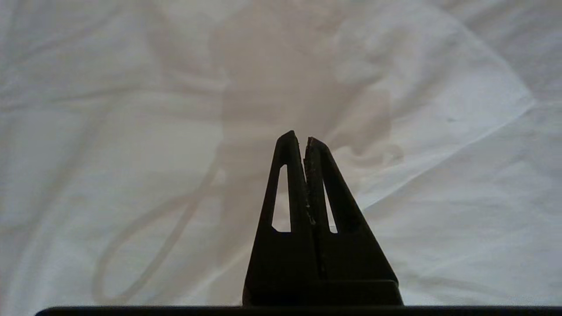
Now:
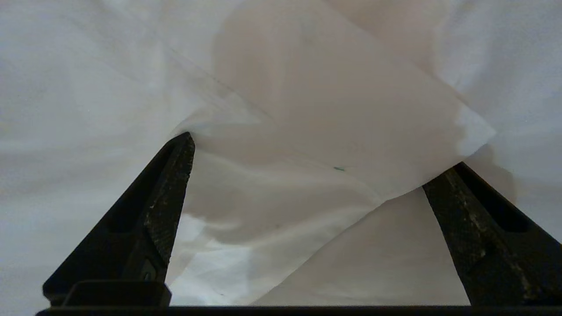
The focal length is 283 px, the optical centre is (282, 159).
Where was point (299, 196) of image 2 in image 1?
[410, 138]
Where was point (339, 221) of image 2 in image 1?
[428, 156]
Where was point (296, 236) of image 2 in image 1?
[402, 164]
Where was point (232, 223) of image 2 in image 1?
[364, 153]
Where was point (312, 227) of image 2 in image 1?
[413, 159]
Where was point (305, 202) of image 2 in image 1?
[412, 143]
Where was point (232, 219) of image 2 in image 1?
[365, 151]
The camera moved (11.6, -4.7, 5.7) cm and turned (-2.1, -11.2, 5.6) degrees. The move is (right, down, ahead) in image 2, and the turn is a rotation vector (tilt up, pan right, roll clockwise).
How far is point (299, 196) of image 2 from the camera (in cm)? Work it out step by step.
Same point in image 1: (410, 138)
Lens distortion: small
With the camera's turn undone = (410, 138) rotated by (2.1, 11.2, -5.6) degrees = (481, 108)
Shift in x = 481 − 299 = 182 px
Pixels from centre = 481 − 282 = 199 px
Depth = (focal length × move right − pixels from centre × move ahead) ÷ shift = (283 × 11.6 − 199 × 5.7) ÷ 182 = (3282.8 − 1134.3) ÷ 182 = 2148.5 ÷ 182 = 11.8 cm
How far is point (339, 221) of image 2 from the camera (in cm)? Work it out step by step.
Same point in image 1: (428, 156)
Lens distortion: small
With the camera's turn undone = (428, 156) rotated by (2.1, 11.2, -5.6) degrees = (506, 125)
Shift in x = 506 − 339 = 167 px
Pixels from centre = 506 − 282 = 224 px
Depth = (focal length × move right − pixels from centre × move ahead) ÷ shift = (283 × 11.6 − 224 × 5.7) ÷ 167 = (3282.8 − 1276.8) ÷ 167 = 2006 ÷ 167 = 12.0 cm
